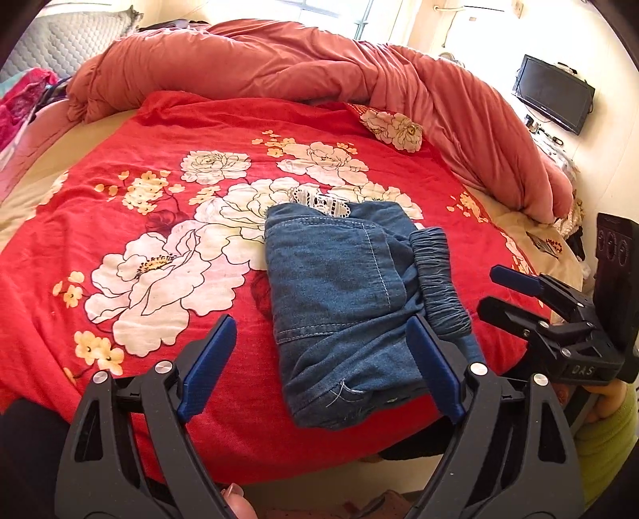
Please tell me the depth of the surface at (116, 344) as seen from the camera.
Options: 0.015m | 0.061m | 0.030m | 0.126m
0.126m
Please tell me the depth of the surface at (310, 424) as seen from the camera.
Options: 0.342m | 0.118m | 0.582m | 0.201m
0.118m
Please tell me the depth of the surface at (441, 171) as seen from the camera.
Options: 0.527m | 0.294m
0.527m
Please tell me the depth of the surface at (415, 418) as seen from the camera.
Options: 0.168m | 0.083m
0.168m
